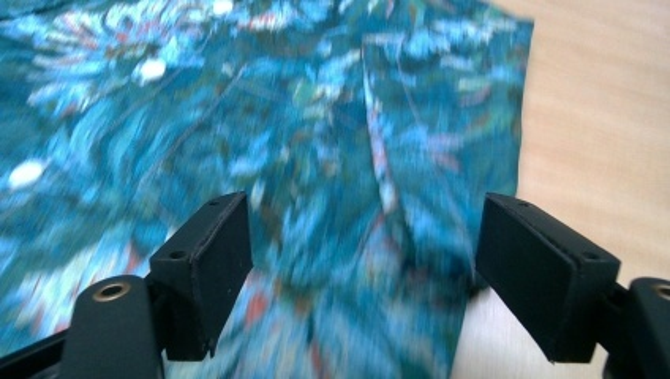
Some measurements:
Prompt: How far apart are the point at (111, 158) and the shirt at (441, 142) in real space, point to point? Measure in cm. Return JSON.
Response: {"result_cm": 16.1}

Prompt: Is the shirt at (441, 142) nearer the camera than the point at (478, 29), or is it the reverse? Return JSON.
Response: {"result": "shirt at (441, 142)"}

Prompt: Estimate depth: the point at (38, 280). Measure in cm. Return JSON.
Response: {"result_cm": 13.0}

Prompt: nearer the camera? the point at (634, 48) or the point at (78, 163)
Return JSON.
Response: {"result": "point at (78, 163)"}

